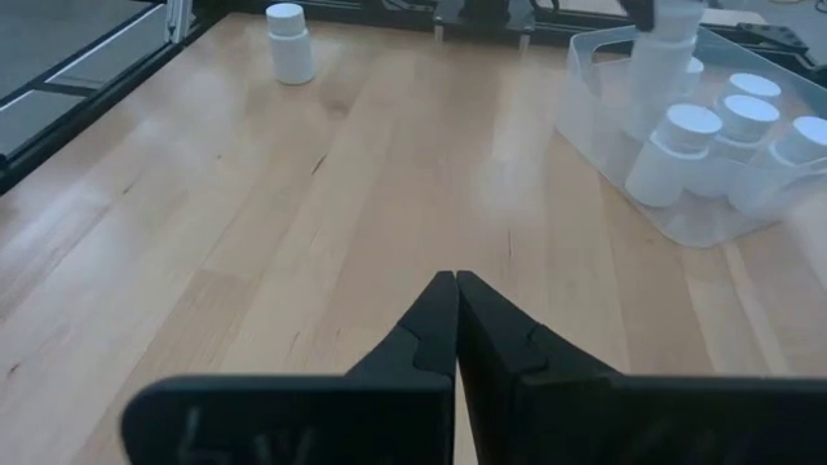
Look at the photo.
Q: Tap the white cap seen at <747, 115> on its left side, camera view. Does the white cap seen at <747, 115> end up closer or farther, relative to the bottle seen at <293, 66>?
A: Farther
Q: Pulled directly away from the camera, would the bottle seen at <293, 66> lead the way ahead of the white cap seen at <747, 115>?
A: Yes
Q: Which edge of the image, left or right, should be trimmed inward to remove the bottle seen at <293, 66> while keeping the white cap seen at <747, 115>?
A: Left
